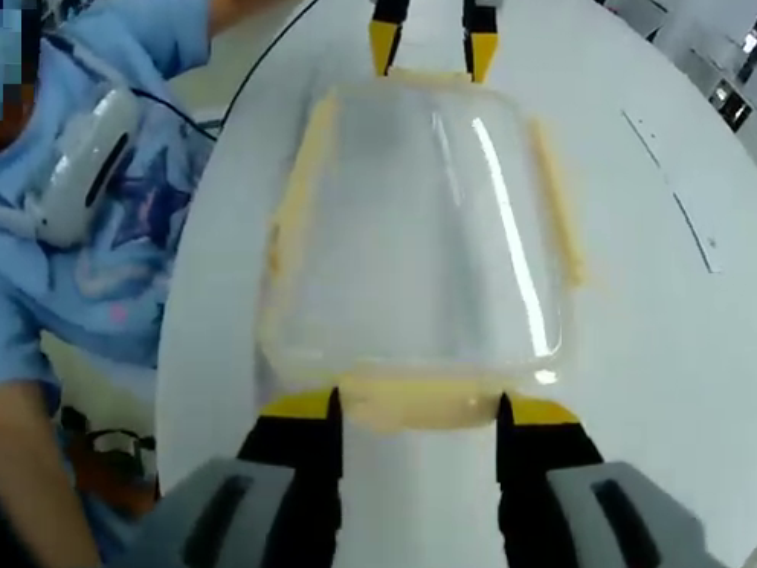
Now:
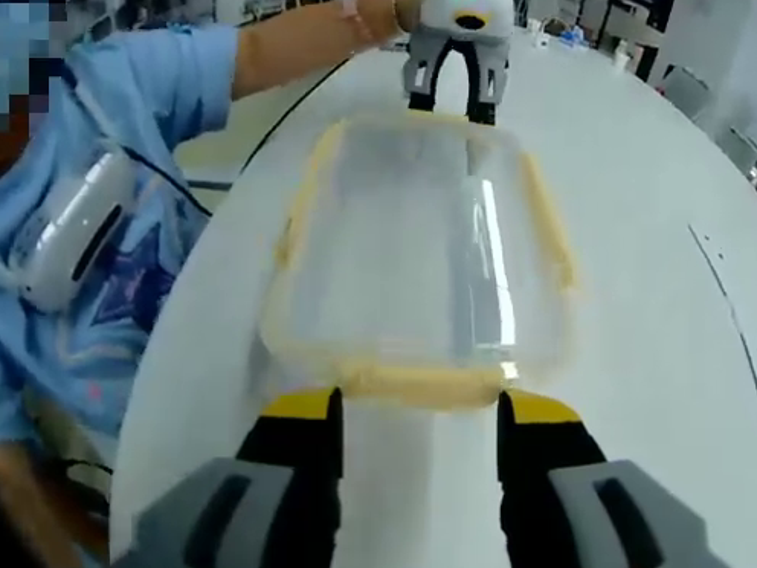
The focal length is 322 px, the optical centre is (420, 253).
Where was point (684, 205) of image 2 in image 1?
[609, 105]
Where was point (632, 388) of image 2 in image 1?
[568, 216]
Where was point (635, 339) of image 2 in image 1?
[565, 184]
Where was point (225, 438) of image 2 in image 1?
[247, 273]
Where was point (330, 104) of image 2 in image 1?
[304, 51]
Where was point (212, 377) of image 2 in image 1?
[235, 232]
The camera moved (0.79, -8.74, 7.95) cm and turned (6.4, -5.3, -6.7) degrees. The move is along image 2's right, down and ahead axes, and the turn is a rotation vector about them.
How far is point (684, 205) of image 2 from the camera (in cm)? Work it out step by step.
Match in image 1: (609, 105)
Lens distortion: too large to triangulate
Depth ≈ 32.1 cm
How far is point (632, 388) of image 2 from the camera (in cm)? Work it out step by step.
Match in image 1: (568, 216)
Lens distortion: too large to triangulate
Depth ≈ 18.6 cm
